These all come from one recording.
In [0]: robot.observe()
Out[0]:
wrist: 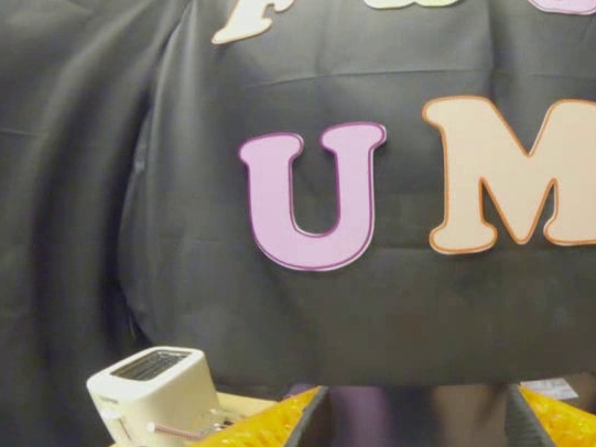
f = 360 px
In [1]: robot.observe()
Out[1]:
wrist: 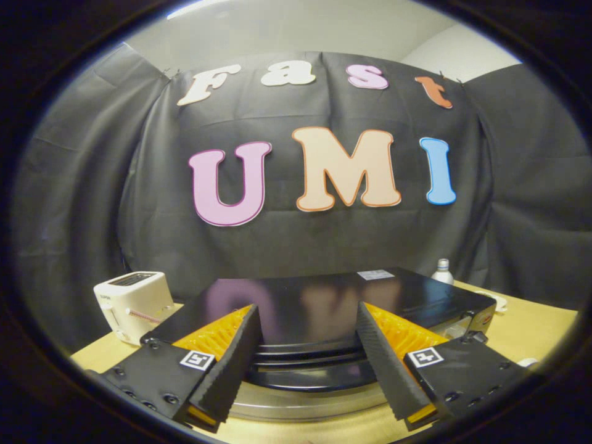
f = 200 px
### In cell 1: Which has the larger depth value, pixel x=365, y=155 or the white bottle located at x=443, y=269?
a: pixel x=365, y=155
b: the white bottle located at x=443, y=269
a

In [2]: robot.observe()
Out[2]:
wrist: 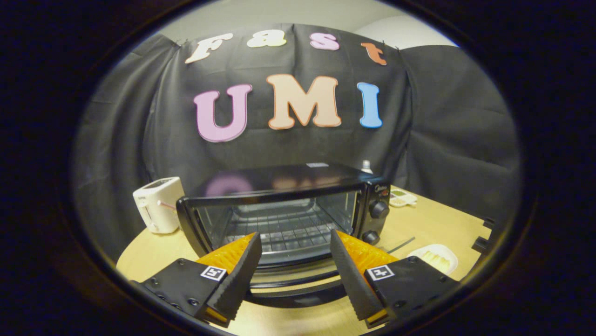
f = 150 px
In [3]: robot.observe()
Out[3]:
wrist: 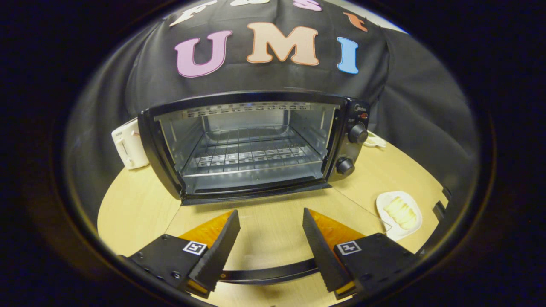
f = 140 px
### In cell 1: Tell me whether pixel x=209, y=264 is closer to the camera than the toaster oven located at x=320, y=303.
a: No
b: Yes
a

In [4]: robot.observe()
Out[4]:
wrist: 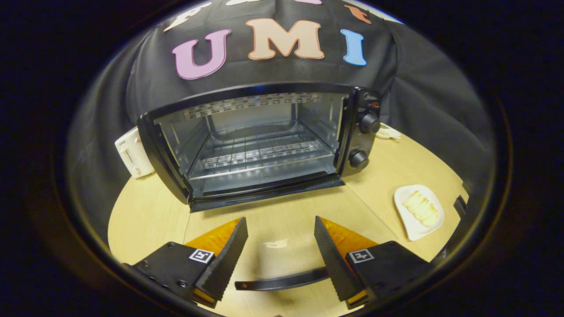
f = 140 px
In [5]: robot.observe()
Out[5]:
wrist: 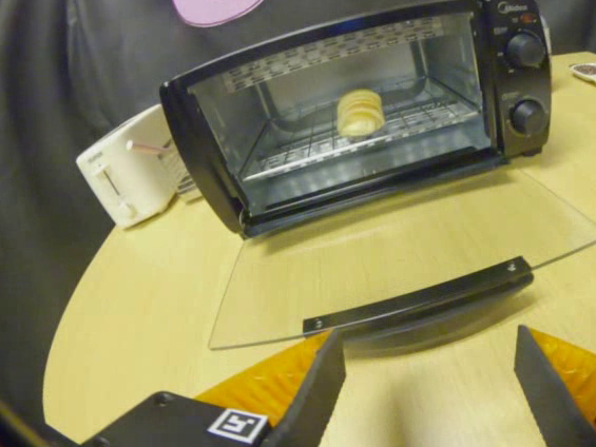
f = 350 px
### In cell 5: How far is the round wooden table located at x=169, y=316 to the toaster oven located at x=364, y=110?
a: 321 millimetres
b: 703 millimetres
a

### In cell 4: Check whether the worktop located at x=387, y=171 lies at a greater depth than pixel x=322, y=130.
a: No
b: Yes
b

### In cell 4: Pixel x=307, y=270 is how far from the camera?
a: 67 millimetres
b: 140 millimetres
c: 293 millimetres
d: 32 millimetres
b

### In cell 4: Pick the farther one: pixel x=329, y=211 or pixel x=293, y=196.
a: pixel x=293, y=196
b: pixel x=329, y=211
a

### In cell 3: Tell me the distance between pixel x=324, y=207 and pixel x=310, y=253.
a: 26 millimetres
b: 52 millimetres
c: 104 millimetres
c

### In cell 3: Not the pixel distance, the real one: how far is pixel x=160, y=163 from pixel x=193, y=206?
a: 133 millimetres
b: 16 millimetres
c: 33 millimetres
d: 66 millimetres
a

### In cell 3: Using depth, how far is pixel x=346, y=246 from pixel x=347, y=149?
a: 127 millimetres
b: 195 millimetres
b

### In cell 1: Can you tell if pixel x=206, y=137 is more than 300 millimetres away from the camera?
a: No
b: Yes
b

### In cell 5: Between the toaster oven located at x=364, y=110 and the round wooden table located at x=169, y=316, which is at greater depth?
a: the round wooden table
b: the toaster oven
a

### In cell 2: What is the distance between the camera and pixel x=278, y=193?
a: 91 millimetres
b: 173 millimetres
b

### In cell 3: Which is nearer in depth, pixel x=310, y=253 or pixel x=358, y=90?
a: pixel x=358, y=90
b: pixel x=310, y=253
b

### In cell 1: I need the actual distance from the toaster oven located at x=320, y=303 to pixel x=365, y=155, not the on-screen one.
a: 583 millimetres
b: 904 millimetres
a

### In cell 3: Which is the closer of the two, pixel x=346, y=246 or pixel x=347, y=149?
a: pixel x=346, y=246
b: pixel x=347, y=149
a

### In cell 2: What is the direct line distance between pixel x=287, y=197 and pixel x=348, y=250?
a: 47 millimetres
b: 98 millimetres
b

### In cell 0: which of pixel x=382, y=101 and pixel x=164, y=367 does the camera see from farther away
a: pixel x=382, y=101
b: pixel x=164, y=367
a

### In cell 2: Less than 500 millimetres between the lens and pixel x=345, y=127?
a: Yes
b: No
b

